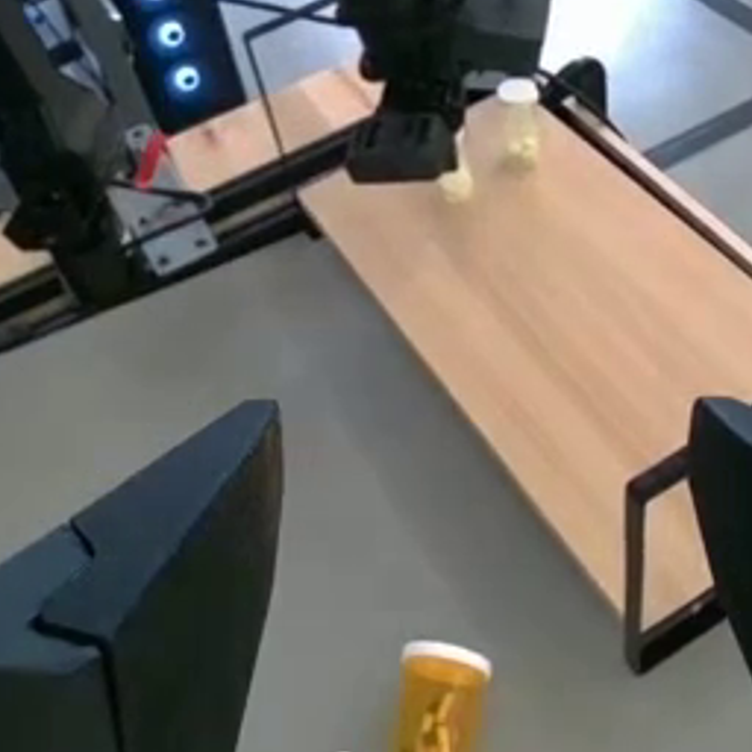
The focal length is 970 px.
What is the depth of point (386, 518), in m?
0.570
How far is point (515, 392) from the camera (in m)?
0.563
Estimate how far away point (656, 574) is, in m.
0.474
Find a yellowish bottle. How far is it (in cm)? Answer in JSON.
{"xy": [445, 671], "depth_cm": 46.8}
